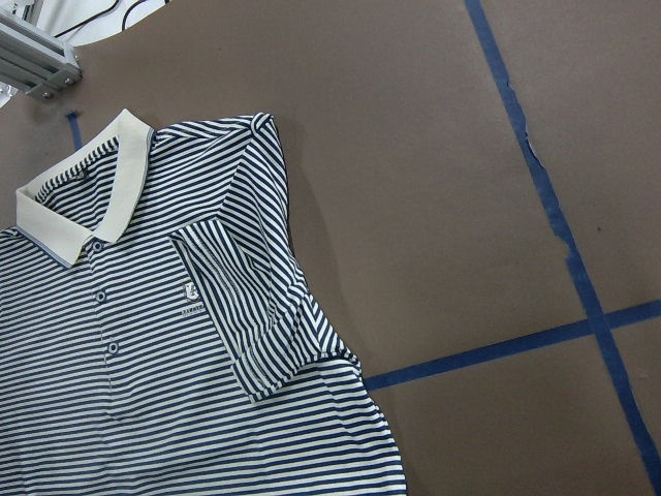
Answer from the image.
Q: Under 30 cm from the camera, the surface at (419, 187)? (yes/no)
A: no
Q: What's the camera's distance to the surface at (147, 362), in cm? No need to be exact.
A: 43 cm
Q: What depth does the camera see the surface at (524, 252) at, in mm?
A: 326 mm
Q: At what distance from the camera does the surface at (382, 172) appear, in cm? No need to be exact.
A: 37 cm
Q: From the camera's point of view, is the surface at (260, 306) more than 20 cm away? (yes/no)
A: yes
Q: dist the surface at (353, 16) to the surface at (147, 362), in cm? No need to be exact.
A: 35 cm
